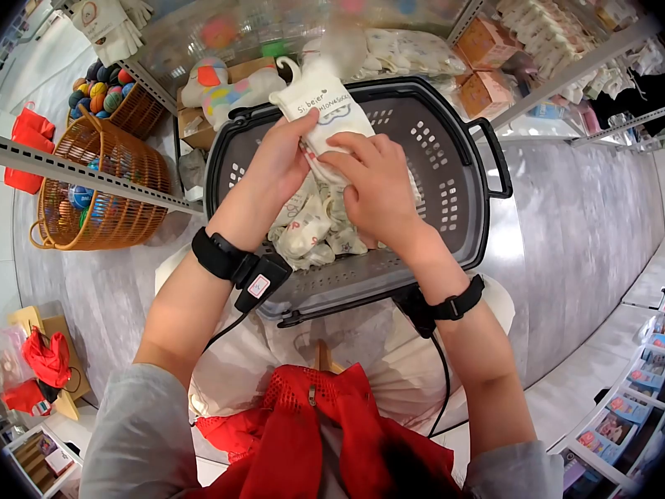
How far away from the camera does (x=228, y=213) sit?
228 mm

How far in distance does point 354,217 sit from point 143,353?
272mm

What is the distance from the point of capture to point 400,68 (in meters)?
0.472

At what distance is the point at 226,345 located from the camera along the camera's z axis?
303 mm

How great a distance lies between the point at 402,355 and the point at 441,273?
191 millimetres

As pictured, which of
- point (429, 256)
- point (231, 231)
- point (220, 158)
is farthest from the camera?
point (220, 158)

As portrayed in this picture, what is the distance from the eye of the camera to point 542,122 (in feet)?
2.222

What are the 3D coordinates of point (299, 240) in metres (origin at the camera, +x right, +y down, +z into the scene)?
(-0.075, -0.021, 0.591)

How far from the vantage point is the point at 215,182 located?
393mm

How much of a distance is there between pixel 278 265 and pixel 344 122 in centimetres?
17.1

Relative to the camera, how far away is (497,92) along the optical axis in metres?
0.547

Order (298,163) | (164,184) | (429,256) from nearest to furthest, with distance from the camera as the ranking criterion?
(429,256) → (298,163) → (164,184)

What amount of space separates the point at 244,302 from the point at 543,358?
1.308 m

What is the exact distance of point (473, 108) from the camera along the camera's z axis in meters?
0.640

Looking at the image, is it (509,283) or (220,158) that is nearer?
(220,158)

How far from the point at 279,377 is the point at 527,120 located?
1.136 meters

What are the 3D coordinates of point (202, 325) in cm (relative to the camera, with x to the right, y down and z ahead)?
(-13.7, 8.0, 23.7)

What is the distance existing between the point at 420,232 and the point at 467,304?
0.096 meters

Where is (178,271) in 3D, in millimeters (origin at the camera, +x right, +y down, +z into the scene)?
(-160, 24, 232)

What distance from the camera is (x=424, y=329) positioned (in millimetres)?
292

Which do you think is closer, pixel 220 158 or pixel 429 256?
pixel 429 256

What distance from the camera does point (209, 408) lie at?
0.307 metres

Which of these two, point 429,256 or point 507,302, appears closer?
point 429,256
